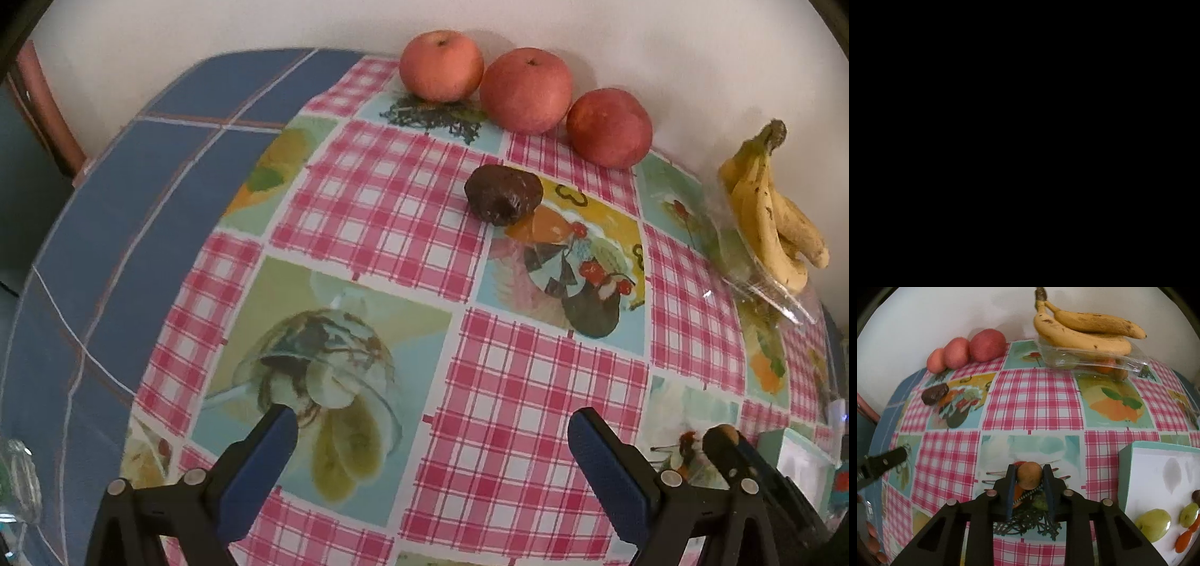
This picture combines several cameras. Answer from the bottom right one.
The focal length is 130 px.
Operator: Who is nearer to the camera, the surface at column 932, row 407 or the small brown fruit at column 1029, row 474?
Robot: Pretty sure it's the small brown fruit at column 1029, row 474.
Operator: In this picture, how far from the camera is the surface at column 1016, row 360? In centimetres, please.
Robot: 22.6 cm from the camera.
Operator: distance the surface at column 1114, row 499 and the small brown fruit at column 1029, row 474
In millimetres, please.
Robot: Approximately 98 mm.
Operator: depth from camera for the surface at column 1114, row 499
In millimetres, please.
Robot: I'd say 106 mm.
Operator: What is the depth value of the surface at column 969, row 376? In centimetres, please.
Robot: About 22.2 cm from the camera.
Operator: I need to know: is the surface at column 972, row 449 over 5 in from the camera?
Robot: yes
